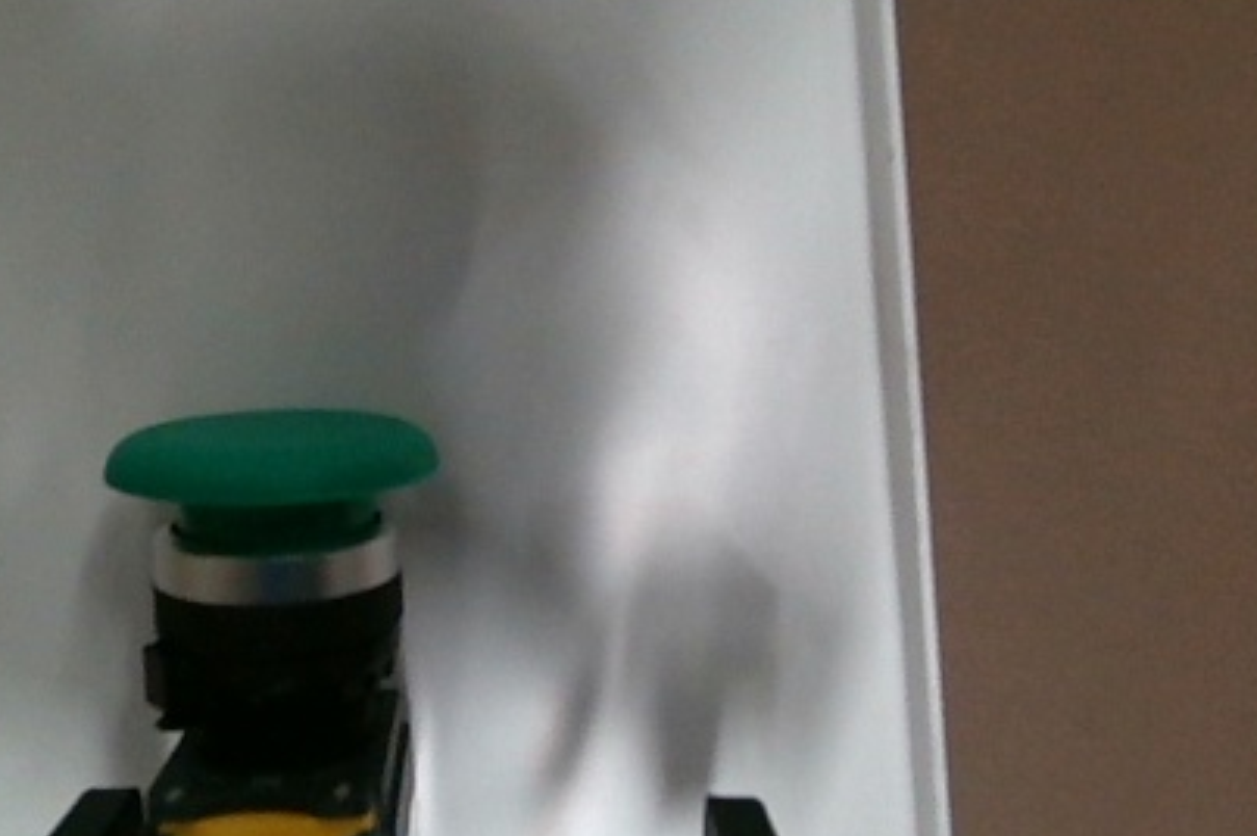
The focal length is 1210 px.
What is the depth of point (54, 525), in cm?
17.6
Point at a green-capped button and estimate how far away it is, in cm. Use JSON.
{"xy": [288, 478], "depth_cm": 14.2}
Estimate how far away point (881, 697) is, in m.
0.188
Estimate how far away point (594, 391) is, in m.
0.179
